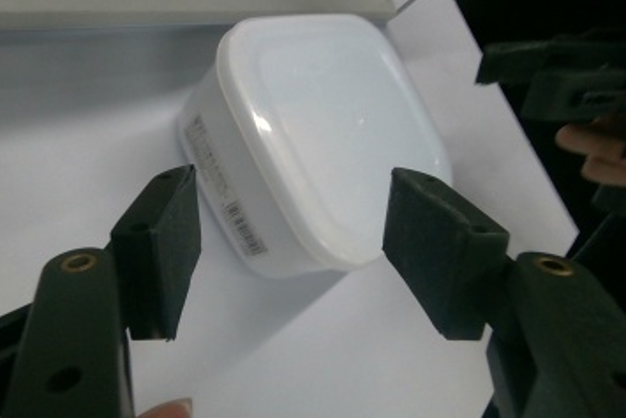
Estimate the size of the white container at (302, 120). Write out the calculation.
Physical size ≈ 10.7 cm
Edge pixels: (246, 21), (370, 259)
Apparent size = sqrt((370 - 246)^2 + (259 - 21)^2) = 268 px
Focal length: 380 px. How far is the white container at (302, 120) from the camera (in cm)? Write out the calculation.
Distance = focal length * physical size / apparent size = 380 * 10.7 / 268 = 15.2 cm
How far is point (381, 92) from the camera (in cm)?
19.7
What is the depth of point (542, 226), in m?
0.435
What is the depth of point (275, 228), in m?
0.155
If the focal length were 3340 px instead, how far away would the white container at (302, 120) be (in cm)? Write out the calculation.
Distance = focal length * physical size / apparent size = 3340 * 10.7 / 268 = 133.4 cm
